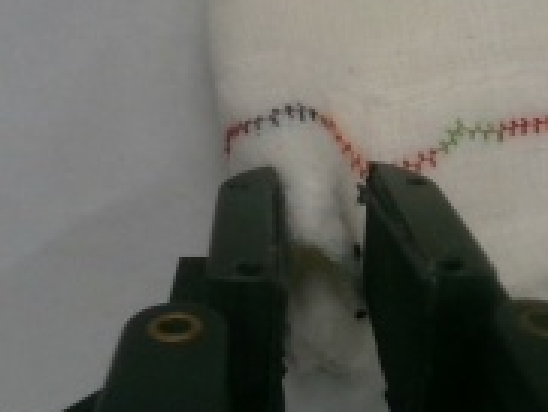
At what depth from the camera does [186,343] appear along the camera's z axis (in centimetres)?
6.6

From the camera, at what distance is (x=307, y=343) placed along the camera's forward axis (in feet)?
0.316

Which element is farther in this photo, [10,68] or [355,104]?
[10,68]

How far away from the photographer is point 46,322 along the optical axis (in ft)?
0.383

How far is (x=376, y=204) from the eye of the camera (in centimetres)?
8.9

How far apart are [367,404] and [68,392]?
0.169ft

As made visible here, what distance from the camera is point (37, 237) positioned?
0.122 meters

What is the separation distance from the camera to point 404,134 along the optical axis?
0.104 m

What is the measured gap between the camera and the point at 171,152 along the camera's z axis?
13.2cm

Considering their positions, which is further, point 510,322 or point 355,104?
point 355,104

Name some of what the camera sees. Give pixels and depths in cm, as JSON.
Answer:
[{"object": "cloth", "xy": [522, 16], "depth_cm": 13.3}]

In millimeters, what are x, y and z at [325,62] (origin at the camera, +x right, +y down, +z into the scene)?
(8, -23, 107)

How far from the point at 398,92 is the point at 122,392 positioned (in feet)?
0.226

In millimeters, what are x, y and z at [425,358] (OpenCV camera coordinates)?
(17, 17, 74)

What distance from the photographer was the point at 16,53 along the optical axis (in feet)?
0.448

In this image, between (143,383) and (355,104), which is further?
(355,104)

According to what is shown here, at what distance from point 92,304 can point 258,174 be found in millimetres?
45

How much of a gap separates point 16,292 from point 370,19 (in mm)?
80
